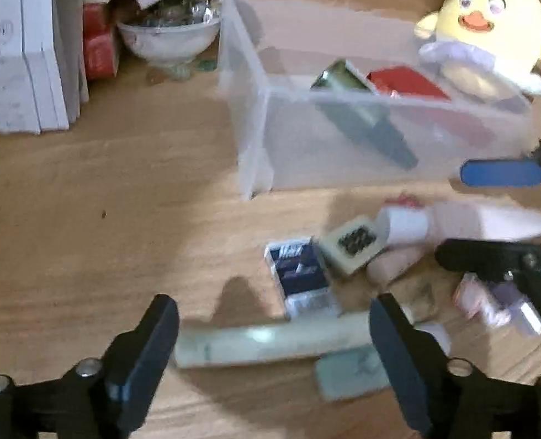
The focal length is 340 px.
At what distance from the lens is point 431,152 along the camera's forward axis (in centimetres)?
21.6

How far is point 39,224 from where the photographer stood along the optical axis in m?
0.173

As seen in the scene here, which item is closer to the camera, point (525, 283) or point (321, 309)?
point (525, 283)

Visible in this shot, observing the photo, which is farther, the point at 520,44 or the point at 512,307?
the point at 520,44

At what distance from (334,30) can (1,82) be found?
0.947ft

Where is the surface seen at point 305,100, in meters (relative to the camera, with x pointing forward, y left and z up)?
(0.156, -0.017, 0.057)

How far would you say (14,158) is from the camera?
20.1cm

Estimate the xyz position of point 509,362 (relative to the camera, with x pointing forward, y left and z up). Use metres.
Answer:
(0.158, -0.147, -0.089)

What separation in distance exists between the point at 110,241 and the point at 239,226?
0.076 meters

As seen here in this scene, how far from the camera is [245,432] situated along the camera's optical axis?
0.418ft

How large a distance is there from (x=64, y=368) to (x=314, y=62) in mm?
321

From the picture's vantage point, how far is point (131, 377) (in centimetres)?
6.9

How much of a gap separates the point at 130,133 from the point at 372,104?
17.1cm

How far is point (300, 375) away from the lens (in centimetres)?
14.7

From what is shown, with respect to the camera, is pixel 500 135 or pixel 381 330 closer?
pixel 381 330

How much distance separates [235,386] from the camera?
14.0 cm

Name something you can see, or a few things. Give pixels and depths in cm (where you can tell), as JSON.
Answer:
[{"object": "clear plastic bin", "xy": [252, 121]}, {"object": "pale green tube", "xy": [275, 341], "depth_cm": 13.8}, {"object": "pink tube", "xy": [472, 223], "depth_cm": 17.2}, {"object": "bowl", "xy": [168, 32], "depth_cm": 24.1}, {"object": "yellow bunny-eared chick plush", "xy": [490, 32], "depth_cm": 28.7}, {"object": "blue box", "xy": [299, 279], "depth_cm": 17.1}]

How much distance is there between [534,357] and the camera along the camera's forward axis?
160mm
